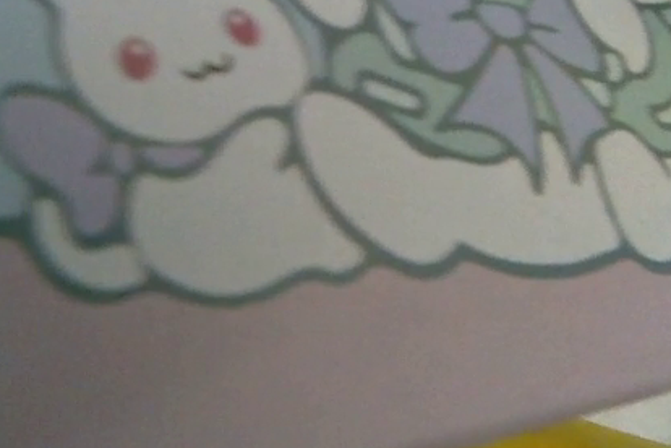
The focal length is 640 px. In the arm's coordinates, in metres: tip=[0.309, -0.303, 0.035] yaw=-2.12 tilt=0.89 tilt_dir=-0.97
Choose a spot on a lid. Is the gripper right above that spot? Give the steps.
Lid: at (264, 346)
Where the gripper would land: (292, 410)
Offset right in the picture ~ -0.032 m
Offset up in the picture ~ 0.005 m
Picture right, in the arm's axes = (cos(yaw), sin(yaw)) = (cos(-2.12), sin(-2.12)) = (-0.522, -0.853)
Picture up, in the arm's axes = (-sin(yaw), cos(yaw)) = (0.853, -0.522)
Move = offset right * picture right + offset up * picture up = -0.032 * (-0.522, -0.853) + 0.005 * (0.853, -0.522) = (0.021, 0.025) m
Target = tip + move = (0.309, -0.303) + (0.021, 0.025) = (0.330, -0.278) m
Distance to move = sqrt(0.021**2 + 0.025**2) = 0.033 m
Lined up (within 0.02 m)? 0.033 >= 0.02, so no
